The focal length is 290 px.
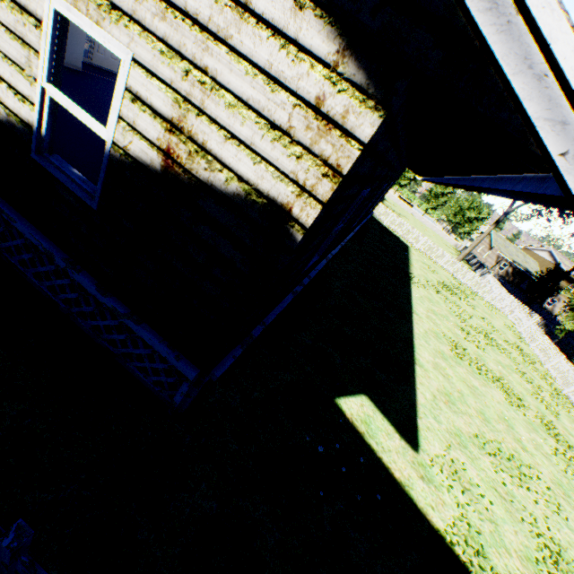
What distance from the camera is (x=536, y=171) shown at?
190 centimetres

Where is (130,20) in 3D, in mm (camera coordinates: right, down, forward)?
(-1287, -2193, 2359)

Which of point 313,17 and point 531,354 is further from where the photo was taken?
point 531,354

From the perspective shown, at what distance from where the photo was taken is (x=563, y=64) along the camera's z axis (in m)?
1.16

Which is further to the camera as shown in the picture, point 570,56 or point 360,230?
point 360,230

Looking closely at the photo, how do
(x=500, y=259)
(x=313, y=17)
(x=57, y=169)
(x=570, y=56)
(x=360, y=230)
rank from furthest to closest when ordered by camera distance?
(x=500, y=259)
(x=360, y=230)
(x=57, y=169)
(x=313, y=17)
(x=570, y=56)

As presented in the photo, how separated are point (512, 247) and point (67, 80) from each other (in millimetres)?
69240

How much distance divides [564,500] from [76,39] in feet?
63.8

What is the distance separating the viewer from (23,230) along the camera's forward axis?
364 centimetres

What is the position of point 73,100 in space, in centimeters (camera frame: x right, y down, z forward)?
(-552, -484, 743)

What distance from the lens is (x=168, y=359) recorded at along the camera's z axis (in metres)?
3.45

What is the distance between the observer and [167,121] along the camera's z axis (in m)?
2.54

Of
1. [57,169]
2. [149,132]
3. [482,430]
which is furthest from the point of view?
[482,430]

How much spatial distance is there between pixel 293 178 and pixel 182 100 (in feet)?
3.86

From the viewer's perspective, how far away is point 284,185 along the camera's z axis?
7.71 feet

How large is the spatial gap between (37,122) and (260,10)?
2.73 metres

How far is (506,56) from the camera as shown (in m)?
1.27

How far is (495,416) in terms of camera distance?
9.47m

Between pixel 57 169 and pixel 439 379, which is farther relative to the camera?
pixel 439 379

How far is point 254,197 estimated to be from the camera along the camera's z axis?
2.48 meters

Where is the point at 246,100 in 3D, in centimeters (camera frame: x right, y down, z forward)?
(-32, -145, 224)

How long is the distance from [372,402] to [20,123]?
7468 millimetres

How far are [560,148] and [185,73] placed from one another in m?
2.57
